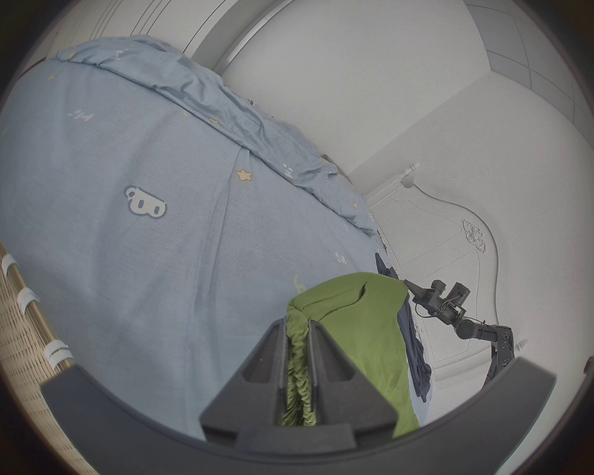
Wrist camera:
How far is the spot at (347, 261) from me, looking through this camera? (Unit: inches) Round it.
17 in

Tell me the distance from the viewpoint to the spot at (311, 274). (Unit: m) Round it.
0.28 m

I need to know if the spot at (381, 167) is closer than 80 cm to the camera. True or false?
False

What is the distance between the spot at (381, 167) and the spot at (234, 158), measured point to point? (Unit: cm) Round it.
149 cm

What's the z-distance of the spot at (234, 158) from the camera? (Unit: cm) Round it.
30 cm

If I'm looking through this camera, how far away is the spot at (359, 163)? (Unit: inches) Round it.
62 in

